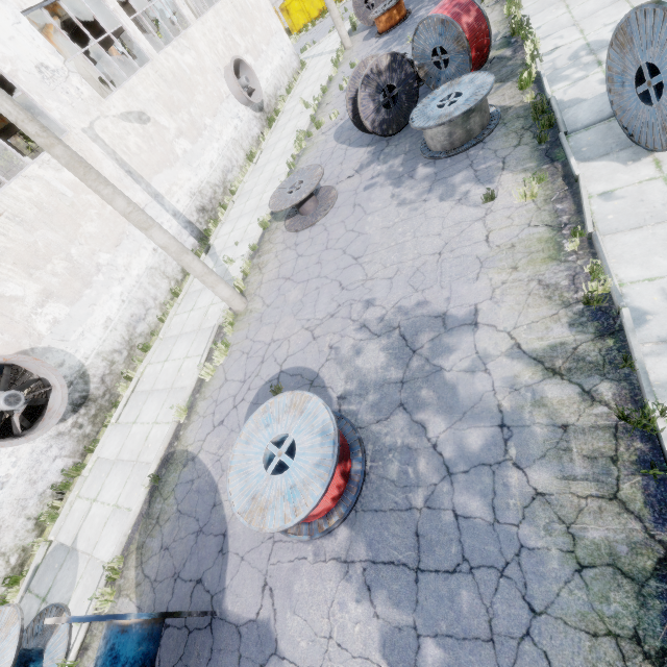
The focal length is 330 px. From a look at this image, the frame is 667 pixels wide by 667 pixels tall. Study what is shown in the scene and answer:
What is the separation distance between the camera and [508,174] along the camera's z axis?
7.11 m

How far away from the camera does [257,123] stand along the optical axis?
741 inches

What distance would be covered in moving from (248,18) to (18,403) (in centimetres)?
2326

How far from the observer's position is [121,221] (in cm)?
1161

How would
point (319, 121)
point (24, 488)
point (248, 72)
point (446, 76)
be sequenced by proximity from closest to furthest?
1. point (24, 488)
2. point (446, 76)
3. point (319, 121)
4. point (248, 72)

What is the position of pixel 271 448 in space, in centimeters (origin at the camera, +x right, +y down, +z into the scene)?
(-97, 181, 524)

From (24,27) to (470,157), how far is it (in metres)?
13.6

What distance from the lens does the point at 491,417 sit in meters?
4.64

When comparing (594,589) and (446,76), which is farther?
(446,76)

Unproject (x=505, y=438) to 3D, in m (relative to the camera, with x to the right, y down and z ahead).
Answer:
(2.28, 1.39, 4.41)

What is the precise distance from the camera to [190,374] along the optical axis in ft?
30.5

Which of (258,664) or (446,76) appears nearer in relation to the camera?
(258,664)

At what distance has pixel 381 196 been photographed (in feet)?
30.2

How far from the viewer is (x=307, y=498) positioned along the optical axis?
4.44 m

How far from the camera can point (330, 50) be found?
22.4 m

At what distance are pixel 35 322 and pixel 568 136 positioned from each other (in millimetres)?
13788

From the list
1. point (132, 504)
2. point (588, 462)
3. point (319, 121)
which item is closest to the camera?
point (588, 462)

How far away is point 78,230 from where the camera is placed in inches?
412

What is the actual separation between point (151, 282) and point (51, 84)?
652 centimetres

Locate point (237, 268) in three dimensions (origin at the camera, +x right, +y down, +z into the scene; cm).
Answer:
(-332, -224, 1147)

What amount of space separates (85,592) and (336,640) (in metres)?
5.92

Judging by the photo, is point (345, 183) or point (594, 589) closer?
point (594, 589)

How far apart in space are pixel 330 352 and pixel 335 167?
7997 millimetres
